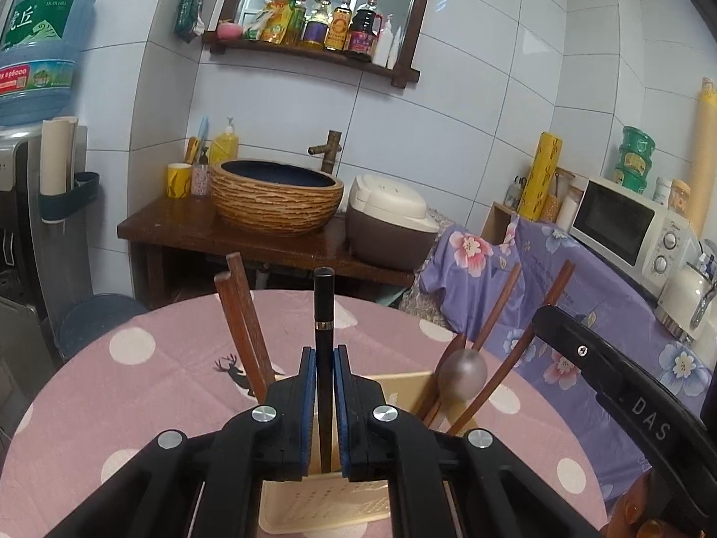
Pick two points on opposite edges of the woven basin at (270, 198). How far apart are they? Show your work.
Physical size ≈ 33.4 cm
Edges: (211, 189), (337, 208)
Size in the image = √((337 − 211)² + (208 − 189)²) = 127 px
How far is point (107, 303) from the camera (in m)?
0.751
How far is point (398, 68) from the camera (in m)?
0.856
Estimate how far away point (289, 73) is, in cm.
89.8
